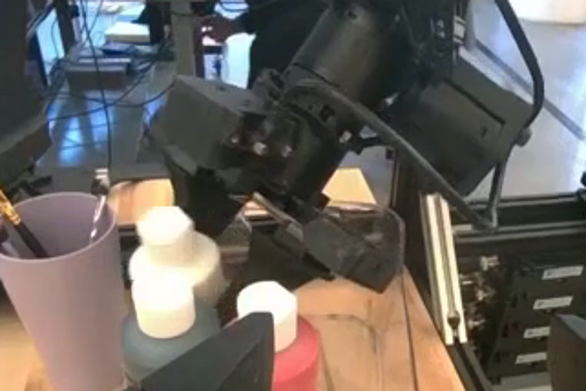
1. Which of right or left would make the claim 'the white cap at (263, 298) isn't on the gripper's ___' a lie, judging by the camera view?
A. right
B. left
B
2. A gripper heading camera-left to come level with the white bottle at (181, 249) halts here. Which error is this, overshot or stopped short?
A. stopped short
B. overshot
A
